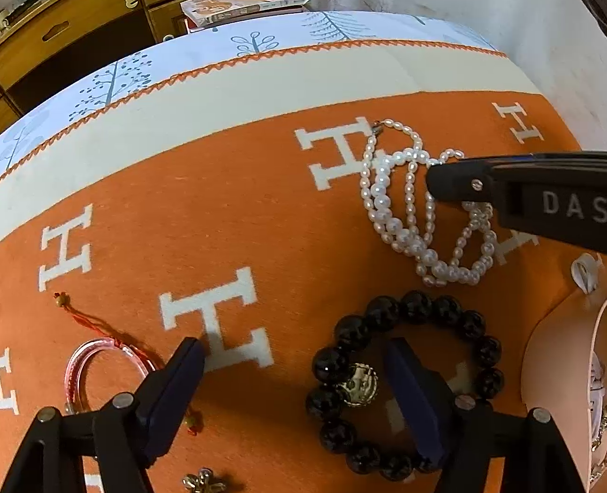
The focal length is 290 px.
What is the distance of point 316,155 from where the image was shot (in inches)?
5.98

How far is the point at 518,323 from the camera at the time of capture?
12.2cm

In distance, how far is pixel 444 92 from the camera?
0.598ft

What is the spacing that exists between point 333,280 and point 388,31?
9.88 inches

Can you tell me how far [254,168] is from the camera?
148 mm

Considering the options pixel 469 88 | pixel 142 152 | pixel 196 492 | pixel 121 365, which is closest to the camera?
pixel 196 492

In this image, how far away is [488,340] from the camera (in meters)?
0.110

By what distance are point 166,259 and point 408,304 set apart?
0.368 feet

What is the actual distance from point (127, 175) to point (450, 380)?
20.4 centimetres

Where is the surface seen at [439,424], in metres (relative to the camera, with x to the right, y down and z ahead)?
(0.039, 0.048, 0.063)

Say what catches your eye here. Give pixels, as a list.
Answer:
- black bead bracelet (406, 306)

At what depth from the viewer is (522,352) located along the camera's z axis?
0.382 feet

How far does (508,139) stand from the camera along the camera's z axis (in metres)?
0.170

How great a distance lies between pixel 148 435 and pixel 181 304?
2.73 inches

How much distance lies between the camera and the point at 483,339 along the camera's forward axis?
11.2 cm

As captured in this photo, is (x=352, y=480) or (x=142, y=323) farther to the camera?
(x=142, y=323)

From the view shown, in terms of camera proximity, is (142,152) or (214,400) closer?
(214,400)

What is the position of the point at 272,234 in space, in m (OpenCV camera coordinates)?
(-0.014, -0.006, 0.135)
